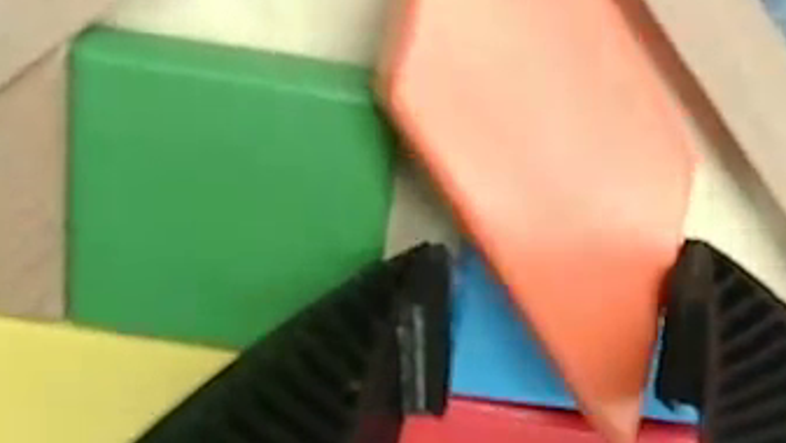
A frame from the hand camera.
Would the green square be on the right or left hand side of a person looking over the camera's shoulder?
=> Left.
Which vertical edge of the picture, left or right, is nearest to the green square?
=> Left.
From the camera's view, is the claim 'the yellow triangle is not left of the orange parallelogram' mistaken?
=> Yes.
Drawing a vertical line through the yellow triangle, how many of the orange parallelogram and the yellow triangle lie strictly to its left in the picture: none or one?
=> None.
